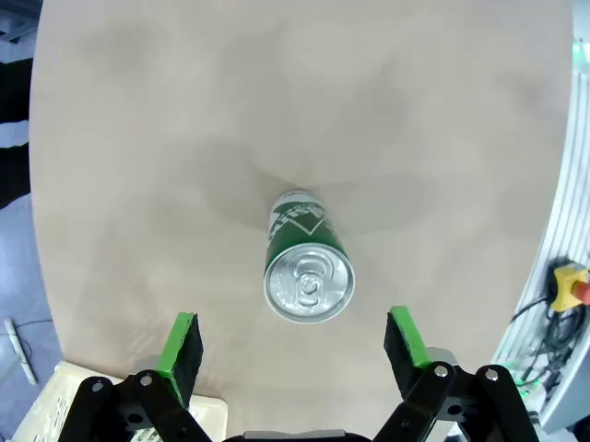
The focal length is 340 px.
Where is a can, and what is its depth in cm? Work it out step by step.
Position in the image: (308, 272)
Endpoints: (267, 254), (349, 260)
Apparent span = sqrt((349 - 267)^2 + (260 - 254)^2) = 82 px
True span: about 4.7 cm
Distance from the camera = focal length * true span / apparent span = 340 * 4.7 / 82 = 19.5 cm
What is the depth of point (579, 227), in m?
0.479
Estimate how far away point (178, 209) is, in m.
0.300
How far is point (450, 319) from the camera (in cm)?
35.8
